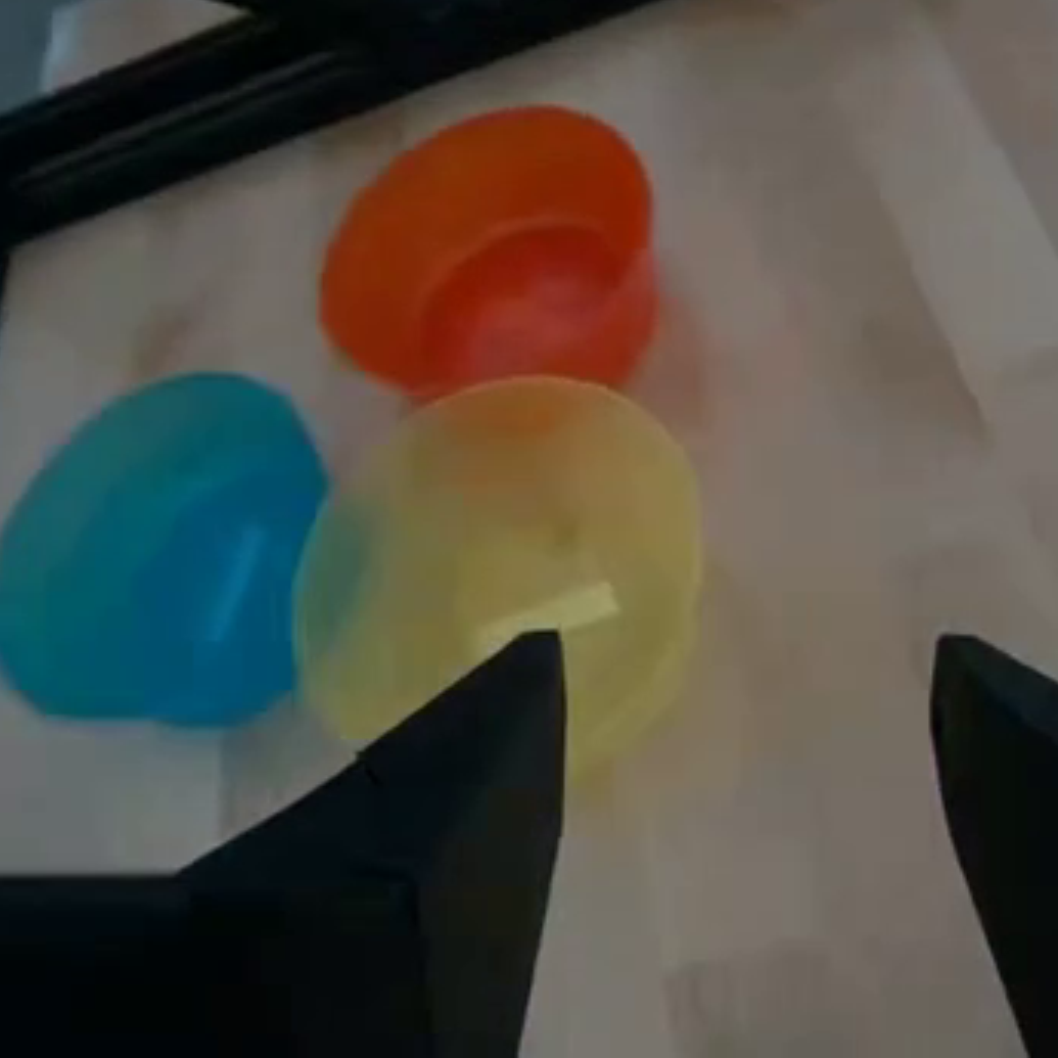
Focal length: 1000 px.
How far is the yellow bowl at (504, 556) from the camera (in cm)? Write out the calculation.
Physical span ≈ 12.0 cm
Opposite edges: (313, 533), (696, 602)
Span in pixels = √((696 - 313)² + (602 - 533)²) = 389 px
Distance from the camera = focal length × physical span / span in pixels = 1000 × 12.0 / 389 = 30.8 cm
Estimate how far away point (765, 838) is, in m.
0.268
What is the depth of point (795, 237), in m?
0.360
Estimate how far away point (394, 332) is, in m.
0.372
